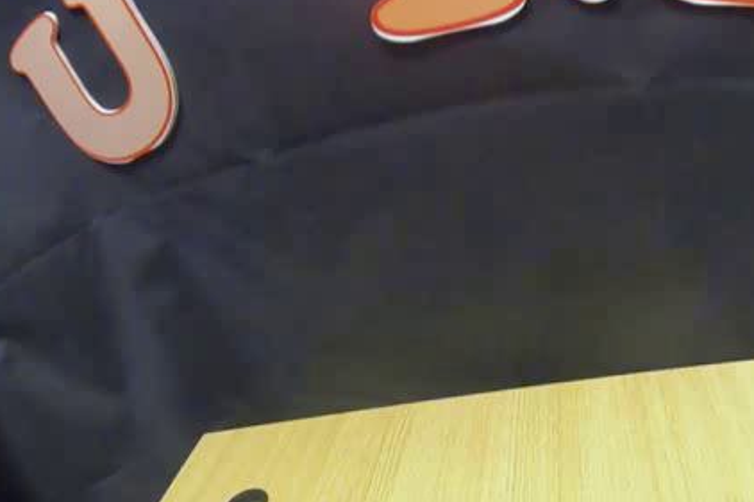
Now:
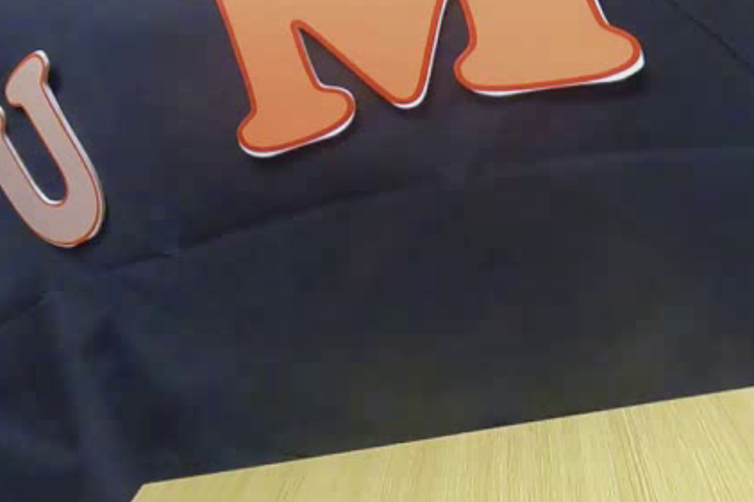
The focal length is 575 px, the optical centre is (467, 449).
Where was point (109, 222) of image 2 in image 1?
[181, 128]
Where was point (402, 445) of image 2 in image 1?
[532, 393]
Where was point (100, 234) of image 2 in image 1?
[167, 144]
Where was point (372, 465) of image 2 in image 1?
[498, 415]
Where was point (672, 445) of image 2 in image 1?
out of view
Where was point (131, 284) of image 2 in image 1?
[200, 201]
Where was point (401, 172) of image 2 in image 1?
[572, 72]
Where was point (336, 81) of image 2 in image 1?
out of view
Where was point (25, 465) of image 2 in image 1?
[63, 418]
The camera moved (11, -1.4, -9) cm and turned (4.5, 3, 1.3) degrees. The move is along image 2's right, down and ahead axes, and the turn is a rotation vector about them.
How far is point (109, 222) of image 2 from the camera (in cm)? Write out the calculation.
Match in image 1: (181, 128)
Lens distortion: too large to triangulate
Depth by eye ~ 49.9 cm
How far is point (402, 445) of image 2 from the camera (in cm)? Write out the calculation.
Match in image 1: (532, 393)
Lens distortion: too large to triangulate
Depth by eye ~ 66.6 cm
